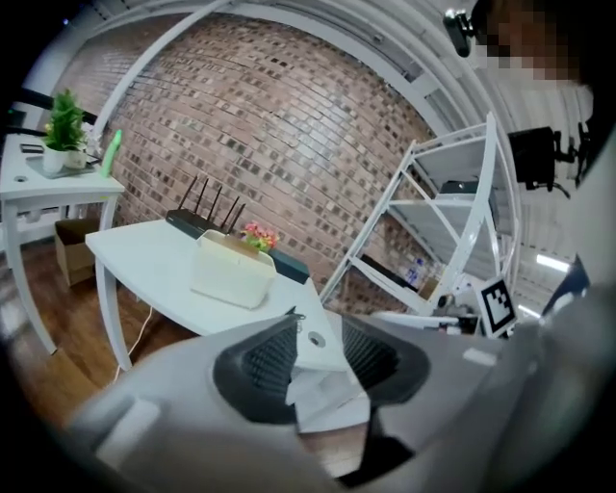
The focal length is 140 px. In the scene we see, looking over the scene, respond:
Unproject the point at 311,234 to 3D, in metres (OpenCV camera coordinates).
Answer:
(0.002, -0.064, 0.846)

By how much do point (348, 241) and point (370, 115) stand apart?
865 mm

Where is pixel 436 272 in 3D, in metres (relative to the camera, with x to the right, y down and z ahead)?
(1.255, 0.277, 1.175)

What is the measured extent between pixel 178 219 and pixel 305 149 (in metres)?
0.710

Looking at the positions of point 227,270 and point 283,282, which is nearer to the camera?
point 227,270

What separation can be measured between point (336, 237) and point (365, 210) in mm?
255

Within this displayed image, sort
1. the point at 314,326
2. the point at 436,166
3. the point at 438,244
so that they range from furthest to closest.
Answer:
the point at 438,244
the point at 436,166
the point at 314,326

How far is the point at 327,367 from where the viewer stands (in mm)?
320

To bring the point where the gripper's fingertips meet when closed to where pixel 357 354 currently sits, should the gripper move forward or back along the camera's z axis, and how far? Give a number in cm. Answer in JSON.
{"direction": "back", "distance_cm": 3.7}

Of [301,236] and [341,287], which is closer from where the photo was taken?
[301,236]

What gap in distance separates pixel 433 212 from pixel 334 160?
1.950 feet

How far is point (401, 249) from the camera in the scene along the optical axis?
39.39 inches

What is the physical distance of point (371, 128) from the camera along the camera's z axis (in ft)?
2.465

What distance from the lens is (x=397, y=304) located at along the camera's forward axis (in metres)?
1.137

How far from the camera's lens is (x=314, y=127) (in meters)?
0.698

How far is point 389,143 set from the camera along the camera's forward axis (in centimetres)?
79.7

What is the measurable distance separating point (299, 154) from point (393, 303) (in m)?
1.341

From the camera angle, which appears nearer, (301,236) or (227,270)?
(227,270)

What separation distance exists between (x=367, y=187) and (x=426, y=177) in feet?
1.718

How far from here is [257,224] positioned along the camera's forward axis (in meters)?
0.543

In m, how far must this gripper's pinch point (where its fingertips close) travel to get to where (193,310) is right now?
0.306

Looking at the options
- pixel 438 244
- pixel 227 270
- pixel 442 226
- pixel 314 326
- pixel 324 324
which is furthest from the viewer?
pixel 438 244

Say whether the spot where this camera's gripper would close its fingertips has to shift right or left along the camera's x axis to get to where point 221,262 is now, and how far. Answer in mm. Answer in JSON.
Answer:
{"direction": "left", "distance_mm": 199}

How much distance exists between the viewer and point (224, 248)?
0.333 m

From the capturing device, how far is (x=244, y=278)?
0.314 m

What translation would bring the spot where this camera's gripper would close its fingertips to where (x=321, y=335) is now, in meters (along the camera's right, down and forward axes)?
(0.028, 0.246, 0.326)

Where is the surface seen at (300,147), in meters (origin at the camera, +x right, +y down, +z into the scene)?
(-0.056, -0.542, 0.717)
